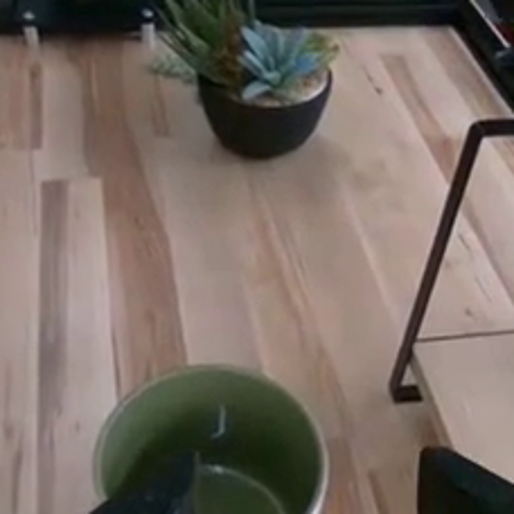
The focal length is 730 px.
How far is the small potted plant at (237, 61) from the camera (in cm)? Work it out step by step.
True size ≈ 14.5 cm
Endpoints: (160, 2), (317, 123)
Apparent size = √((317 − 160)² + (123 − 2)²) = 198 px
Distance from the camera = focal length × true size / apparent size = 730 × 14.5 / 198 = 53.5 cm
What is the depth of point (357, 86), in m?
0.655
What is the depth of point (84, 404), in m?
0.416
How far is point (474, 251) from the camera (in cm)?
52.3
